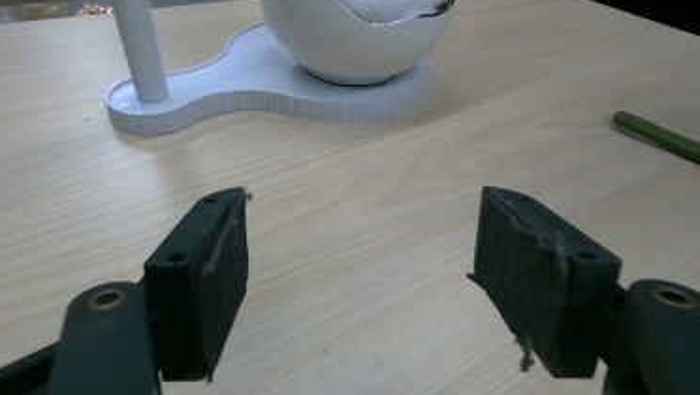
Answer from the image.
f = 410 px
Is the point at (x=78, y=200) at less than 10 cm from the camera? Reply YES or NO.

NO

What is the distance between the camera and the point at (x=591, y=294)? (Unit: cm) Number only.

7.2

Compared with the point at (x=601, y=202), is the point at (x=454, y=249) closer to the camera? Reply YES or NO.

YES

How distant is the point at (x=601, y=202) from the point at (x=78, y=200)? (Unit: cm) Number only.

29.2

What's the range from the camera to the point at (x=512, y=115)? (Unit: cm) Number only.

31.4

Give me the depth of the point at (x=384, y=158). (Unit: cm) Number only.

25.7

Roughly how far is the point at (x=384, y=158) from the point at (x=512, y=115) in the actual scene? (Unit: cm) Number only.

12.2

